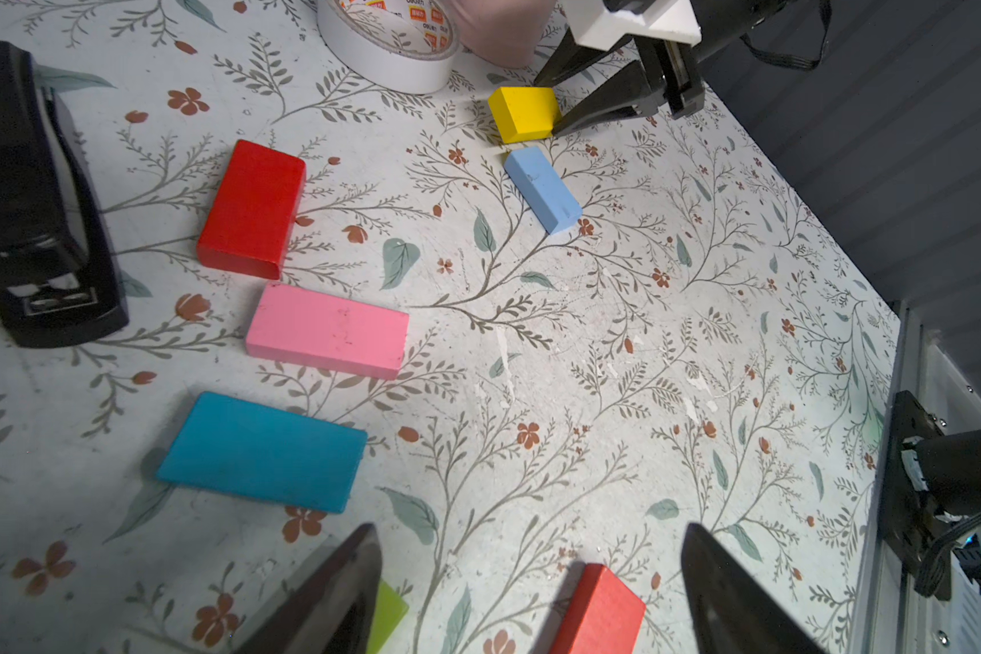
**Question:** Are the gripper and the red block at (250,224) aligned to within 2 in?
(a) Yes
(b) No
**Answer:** (b) No

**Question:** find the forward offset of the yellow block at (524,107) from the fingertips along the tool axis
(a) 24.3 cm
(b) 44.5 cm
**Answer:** (a) 24.3 cm

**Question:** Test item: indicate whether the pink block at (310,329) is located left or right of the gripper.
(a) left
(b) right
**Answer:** (a) left

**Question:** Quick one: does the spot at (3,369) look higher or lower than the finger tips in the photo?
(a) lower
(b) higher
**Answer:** (b) higher

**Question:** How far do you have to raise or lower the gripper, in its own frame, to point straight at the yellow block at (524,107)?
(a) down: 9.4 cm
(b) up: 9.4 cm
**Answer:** (b) up: 9.4 cm

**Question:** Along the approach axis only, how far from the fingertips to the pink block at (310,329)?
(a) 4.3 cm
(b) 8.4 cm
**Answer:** (b) 8.4 cm

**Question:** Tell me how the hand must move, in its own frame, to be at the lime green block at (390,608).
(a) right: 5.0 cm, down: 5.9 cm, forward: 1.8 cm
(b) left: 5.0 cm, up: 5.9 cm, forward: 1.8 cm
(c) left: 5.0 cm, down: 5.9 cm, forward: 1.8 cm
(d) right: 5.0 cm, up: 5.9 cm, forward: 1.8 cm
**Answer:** (c) left: 5.0 cm, down: 5.9 cm, forward: 1.8 cm

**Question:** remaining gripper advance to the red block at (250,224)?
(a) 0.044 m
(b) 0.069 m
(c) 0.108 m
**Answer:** (c) 0.108 m

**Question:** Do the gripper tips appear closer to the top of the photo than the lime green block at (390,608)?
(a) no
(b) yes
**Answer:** (b) yes

